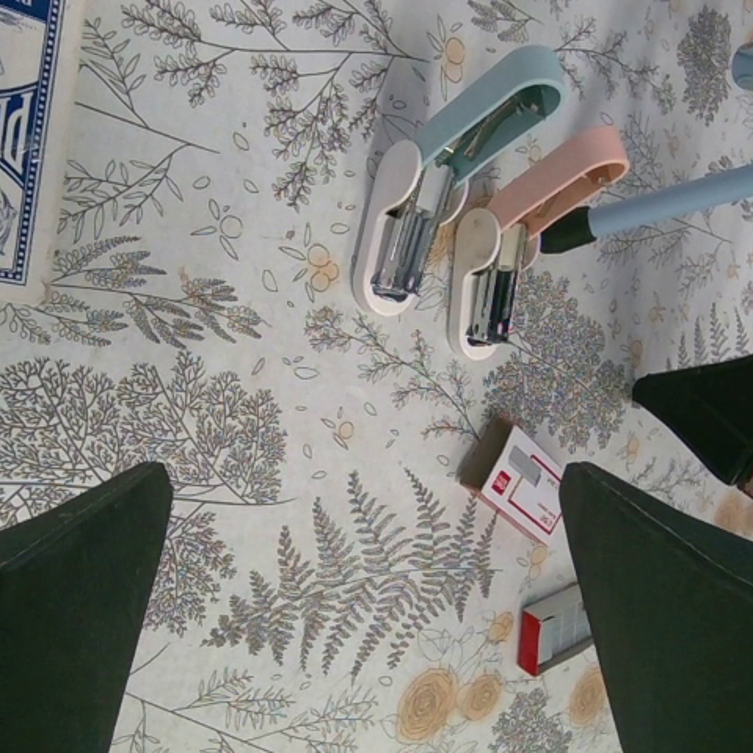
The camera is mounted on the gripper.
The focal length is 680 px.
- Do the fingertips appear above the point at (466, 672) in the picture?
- Yes.
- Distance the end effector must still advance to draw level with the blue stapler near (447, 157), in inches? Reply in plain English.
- The along-axis distance from the fingertips to the blue stapler near (447, 157) works out to 5.9 inches.
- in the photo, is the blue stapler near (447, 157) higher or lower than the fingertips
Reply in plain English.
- In the photo, the blue stapler near (447, 157) appears higher than the fingertips.
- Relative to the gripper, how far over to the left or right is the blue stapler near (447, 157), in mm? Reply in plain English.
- Measured left/right from the fingertips, the blue stapler near (447, 157) sits 28 millimetres right.
